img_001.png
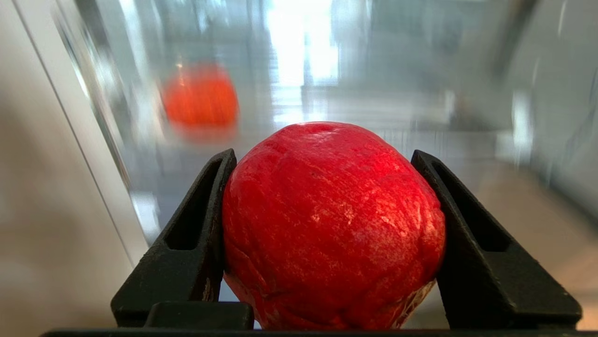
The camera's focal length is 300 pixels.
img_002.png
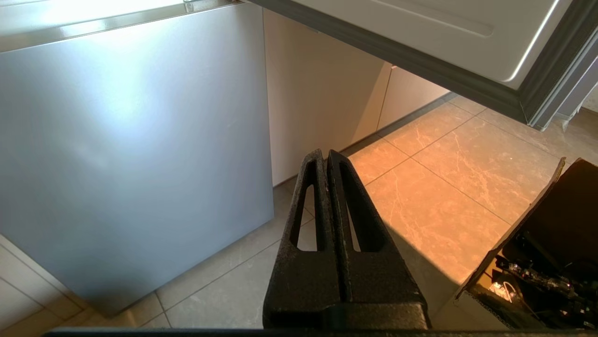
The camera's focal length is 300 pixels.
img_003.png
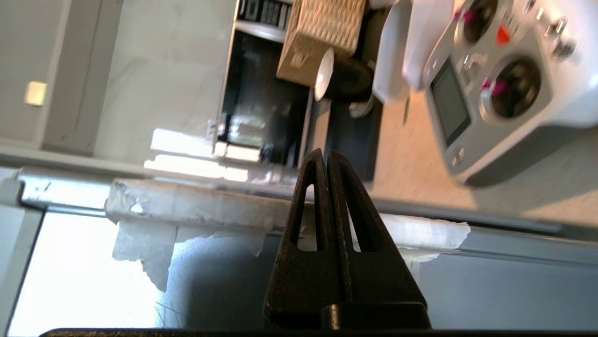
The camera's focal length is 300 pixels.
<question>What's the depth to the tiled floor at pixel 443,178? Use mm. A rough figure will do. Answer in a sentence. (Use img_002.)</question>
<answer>That's 1329 millimetres.</answer>
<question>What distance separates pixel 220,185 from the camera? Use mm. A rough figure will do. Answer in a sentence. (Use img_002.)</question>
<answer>It's 864 millimetres away.</answer>
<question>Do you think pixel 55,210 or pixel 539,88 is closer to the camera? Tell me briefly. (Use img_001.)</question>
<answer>Looks like pixel 539,88.</answer>
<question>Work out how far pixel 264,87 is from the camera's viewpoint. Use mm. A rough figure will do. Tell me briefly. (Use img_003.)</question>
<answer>986 millimetres from the camera.</answer>
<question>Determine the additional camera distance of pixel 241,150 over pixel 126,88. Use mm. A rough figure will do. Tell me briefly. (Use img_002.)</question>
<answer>Just about 275 millimetres.</answer>
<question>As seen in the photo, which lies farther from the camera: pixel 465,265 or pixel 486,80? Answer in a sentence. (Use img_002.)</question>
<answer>It would be pixel 465,265.</answer>
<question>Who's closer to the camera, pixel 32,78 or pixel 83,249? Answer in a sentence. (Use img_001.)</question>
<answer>The nearer one is pixel 32,78.</answer>
